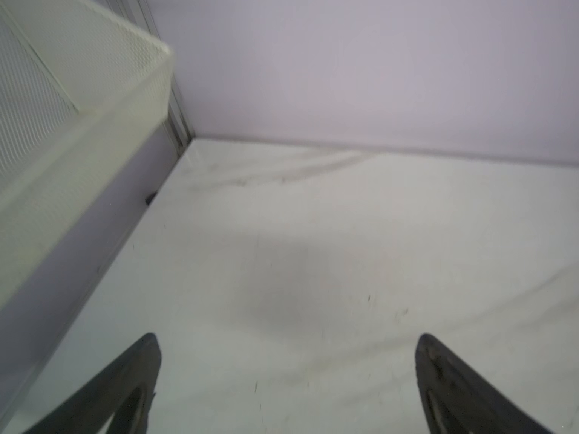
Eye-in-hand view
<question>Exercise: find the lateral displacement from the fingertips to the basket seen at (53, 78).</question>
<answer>19.9 centimeters to the left or so.</answer>
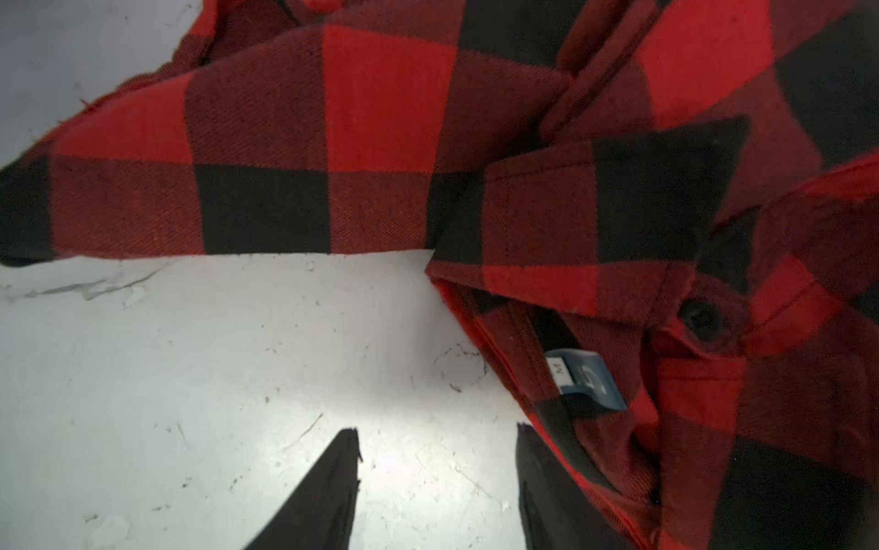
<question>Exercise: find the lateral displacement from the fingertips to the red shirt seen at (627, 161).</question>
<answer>5.7 centimeters to the right or so.</answer>
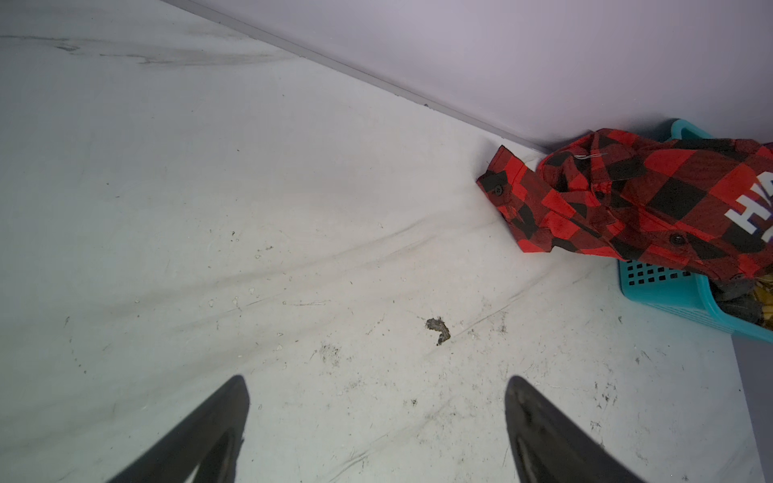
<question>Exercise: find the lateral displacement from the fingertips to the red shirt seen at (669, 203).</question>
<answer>34.9 centimeters to the right or so.</answer>
